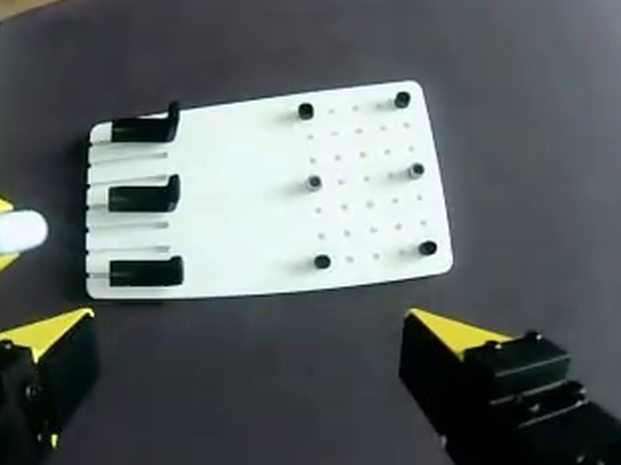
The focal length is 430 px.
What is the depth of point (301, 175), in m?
0.331
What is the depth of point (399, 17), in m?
0.365
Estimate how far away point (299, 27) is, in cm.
37.8
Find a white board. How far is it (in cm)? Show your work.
Location: (249, 229)
Opposite edges: (250, 102), (273, 293)
Size in pixels = sqrt((273 - 250)^2 + (293 - 102)^2) = 192 px
Actual size ≈ 15.7 cm
Depth = focal length * actual size / size in pixels = 430 * 15.7 / 192 = 35.2 cm
